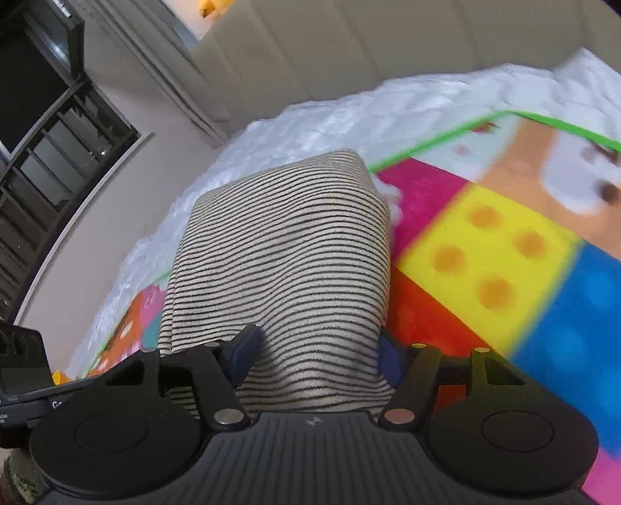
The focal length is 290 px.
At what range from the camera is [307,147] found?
1.393ft

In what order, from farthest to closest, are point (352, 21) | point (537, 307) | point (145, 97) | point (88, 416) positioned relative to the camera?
point (145, 97)
point (352, 21)
point (537, 307)
point (88, 416)

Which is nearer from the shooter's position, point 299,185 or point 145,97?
point 299,185

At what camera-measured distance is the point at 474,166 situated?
0.20 metres

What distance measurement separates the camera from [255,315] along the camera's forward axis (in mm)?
123

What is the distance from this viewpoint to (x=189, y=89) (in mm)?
1255

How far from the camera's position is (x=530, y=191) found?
0.16 meters

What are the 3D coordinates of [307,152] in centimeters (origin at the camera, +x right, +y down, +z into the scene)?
(-1.1, -16.6, 41.2)

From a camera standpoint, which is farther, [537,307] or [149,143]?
[149,143]

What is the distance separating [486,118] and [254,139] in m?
0.52

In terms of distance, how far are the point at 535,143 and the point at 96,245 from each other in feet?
5.68

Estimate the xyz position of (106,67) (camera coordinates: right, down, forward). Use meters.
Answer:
(-1.128, -1.062, 0.988)

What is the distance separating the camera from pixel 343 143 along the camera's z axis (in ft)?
1.20

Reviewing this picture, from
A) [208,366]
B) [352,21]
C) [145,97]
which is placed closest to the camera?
[208,366]

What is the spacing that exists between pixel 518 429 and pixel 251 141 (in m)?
0.69

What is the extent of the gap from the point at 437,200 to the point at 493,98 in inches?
7.47

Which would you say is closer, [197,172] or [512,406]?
[512,406]

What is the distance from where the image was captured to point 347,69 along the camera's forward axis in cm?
45.3

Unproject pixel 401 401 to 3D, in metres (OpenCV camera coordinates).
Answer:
(0.020, 0.033, 0.061)

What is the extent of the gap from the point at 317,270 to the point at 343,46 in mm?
491

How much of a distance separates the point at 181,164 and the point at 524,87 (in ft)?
5.30

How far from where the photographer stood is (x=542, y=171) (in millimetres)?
161

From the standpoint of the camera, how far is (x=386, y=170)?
26.1 cm
